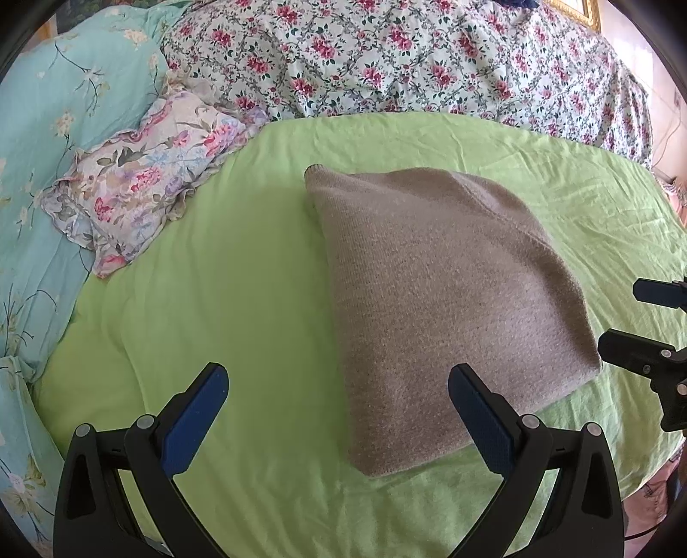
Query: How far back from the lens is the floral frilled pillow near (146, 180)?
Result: 32.7 cm.
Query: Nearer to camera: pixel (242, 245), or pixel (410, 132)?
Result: Pixel (242, 245).
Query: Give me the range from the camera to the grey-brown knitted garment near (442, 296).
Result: 17.6 cm.
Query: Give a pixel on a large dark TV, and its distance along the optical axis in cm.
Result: Not in frame.
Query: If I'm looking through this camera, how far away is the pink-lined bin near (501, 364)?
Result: Not in the image.
